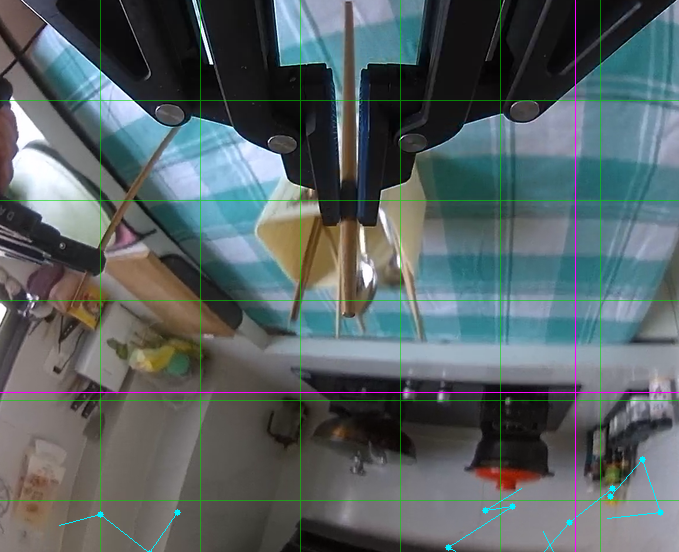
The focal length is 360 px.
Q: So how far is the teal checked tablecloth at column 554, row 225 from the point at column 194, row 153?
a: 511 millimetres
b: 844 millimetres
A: a: 511 millimetres
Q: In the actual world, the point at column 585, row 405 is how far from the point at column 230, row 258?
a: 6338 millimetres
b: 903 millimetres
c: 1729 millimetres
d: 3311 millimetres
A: b: 903 millimetres
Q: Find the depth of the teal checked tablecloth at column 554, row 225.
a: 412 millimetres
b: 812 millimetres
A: a: 412 millimetres
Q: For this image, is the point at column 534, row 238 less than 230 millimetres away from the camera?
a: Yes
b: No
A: b: No
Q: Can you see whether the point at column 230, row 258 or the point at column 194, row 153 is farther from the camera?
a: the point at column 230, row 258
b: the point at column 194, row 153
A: a: the point at column 230, row 258
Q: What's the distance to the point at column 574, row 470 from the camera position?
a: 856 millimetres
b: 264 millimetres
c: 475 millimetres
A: a: 856 millimetres
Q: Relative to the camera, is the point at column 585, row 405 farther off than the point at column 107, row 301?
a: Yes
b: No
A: b: No
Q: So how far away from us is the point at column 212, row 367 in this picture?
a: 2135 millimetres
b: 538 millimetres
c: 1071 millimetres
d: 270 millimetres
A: c: 1071 millimetres
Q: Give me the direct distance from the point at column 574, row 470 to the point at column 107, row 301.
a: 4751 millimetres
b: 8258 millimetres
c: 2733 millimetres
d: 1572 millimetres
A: d: 1572 millimetres
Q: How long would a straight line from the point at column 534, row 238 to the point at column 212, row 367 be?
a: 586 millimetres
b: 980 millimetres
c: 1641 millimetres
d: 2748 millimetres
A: b: 980 millimetres
